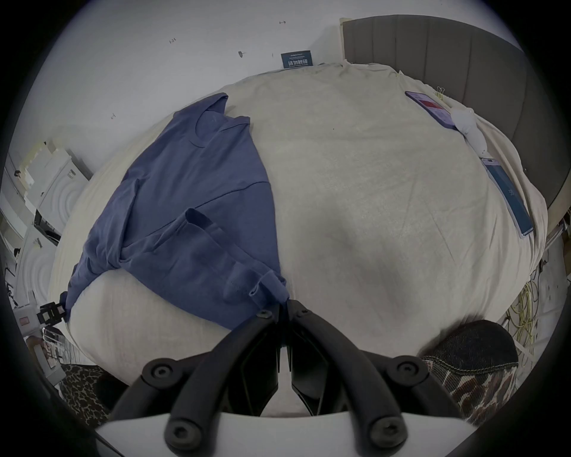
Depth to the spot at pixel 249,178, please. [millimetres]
approx. 180 millimetres
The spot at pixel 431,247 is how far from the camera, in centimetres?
approx. 10.9 centimetres
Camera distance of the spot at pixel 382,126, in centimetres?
approx. 19.5 centimetres
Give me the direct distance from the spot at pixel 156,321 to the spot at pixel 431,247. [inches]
approx. 10.9 inches
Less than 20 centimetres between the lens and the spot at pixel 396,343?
yes
